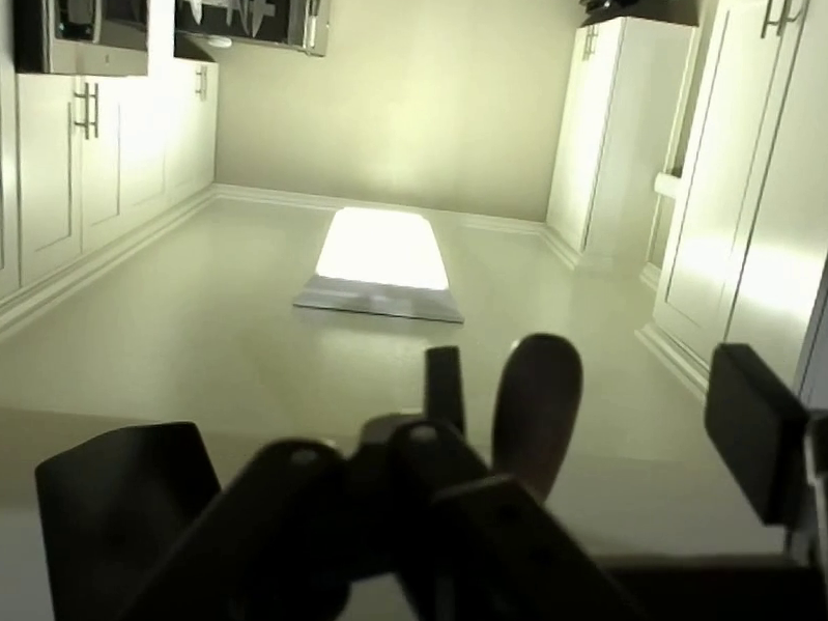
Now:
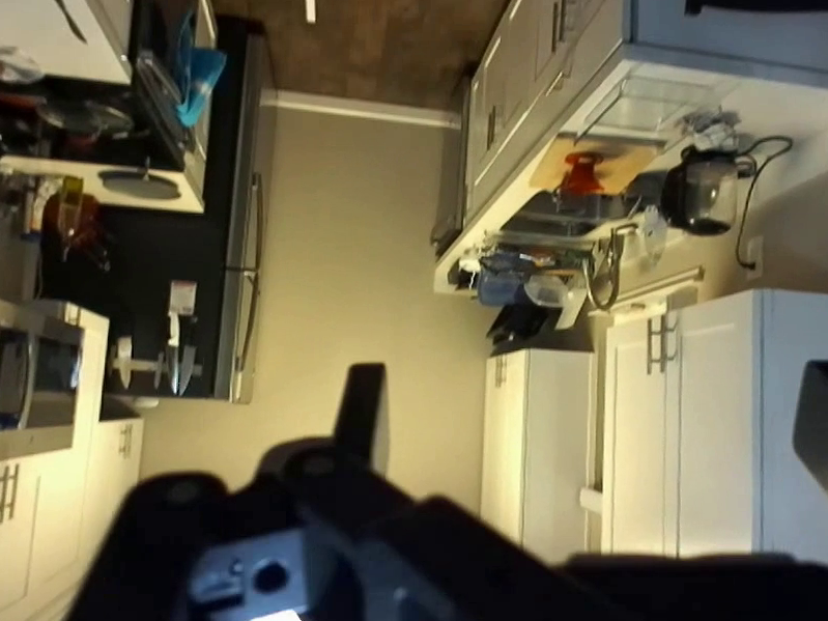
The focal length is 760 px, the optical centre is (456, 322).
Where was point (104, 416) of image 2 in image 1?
[178, 51]
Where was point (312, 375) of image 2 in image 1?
[391, 38]
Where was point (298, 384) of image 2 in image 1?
[374, 40]
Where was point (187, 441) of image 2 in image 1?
[262, 90]
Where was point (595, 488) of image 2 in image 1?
[673, 174]
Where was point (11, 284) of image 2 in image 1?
out of view
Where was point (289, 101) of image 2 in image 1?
out of view
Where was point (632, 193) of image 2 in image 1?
out of view
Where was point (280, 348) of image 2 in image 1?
out of view
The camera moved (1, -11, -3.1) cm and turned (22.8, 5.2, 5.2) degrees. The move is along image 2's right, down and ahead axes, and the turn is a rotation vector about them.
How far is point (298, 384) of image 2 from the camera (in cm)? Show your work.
In image 1: (374, 40)
Lens distortion: small
Without the rotation = (374, 40) rotated by (-22.8, -5.2, -5.2) degrees = (299, 364)
Shift in y = 364 - 384 = -20 px
Pixels from centre = 364 - 322 = 42 px
Depth = (focal length * move down - pixels from centre * move ahead) / shift = (760 * (-11) - 42 * (-3.1)) / (-20) = (-8360 - (-130.2)) / (-20) = -8229.8 / (-20) = 411.5 cm
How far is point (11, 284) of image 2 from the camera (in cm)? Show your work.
In image 1: out of view, so can't triangulate
Depth: about 258.5 cm
